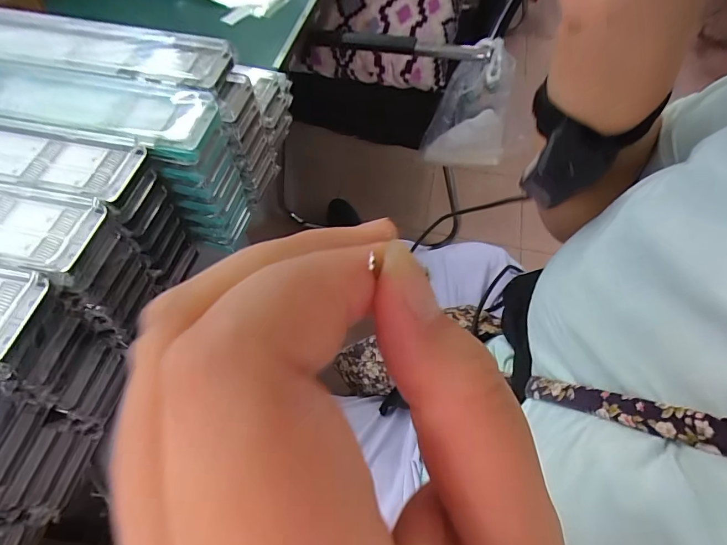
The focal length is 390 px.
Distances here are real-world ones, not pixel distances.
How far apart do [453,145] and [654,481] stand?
0.709m

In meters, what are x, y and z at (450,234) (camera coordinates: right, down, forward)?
(0.253, -0.112, 1.133)

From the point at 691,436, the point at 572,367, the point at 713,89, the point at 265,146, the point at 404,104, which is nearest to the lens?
the point at 691,436

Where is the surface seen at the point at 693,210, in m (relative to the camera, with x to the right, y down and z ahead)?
(0.149, -0.028, 0.175)

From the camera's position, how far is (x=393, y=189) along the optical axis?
1081 millimetres

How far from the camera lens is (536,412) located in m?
0.239

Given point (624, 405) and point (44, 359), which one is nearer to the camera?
point (624, 405)

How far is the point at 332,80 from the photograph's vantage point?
741 millimetres

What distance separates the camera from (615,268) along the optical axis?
0.639ft

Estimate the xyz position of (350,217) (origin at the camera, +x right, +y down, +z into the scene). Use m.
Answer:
(-0.039, -0.164, 1.161)

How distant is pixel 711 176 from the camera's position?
17.5 centimetres

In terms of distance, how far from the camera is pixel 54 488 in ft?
0.927

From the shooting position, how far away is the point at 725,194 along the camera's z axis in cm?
16.8

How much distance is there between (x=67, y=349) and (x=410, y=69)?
2.166 feet

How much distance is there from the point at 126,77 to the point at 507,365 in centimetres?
39.7

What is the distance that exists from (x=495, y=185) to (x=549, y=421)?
0.988 metres

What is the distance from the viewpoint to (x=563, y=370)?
0.226m

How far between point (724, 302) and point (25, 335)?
360 mm

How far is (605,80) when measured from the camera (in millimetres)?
201

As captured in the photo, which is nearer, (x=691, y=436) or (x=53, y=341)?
(x=691, y=436)

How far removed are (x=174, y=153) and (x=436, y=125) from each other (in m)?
0.564

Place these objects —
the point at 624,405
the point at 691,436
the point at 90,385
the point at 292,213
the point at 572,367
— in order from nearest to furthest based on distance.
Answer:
1. the point at 691,436
2. the point at 624,405
3. the point at 572,367
4. the point at 90,385
5. the point at 292,213

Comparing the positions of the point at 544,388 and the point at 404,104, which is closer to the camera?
the point at 544,388
